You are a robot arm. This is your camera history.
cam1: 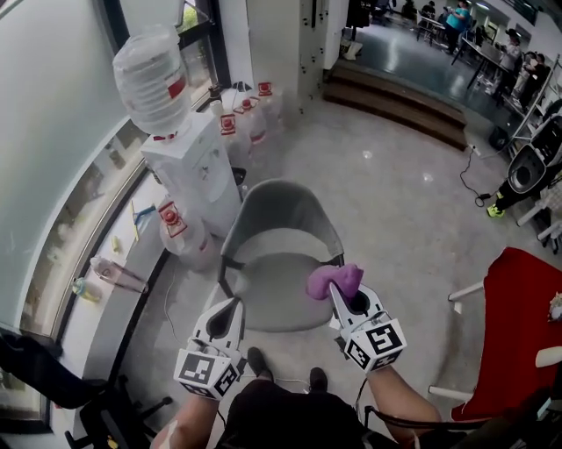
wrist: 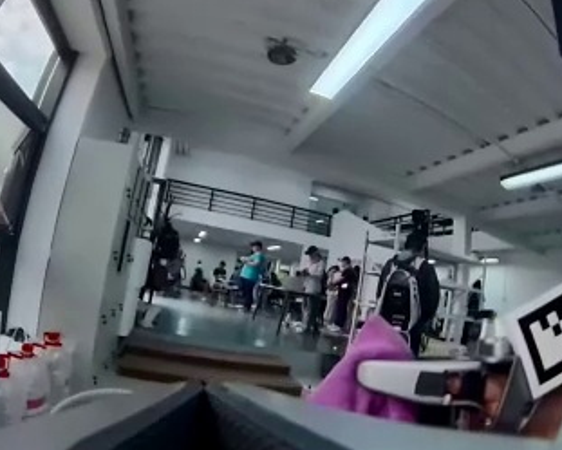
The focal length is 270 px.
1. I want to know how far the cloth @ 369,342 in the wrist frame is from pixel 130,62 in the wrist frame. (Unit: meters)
about 2.77 m
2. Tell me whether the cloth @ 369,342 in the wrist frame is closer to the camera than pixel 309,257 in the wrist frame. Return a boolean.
true
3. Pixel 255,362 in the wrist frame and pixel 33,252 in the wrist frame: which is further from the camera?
pixel 255,362 in the wrist frame
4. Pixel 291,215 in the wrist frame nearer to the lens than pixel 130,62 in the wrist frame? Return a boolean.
false
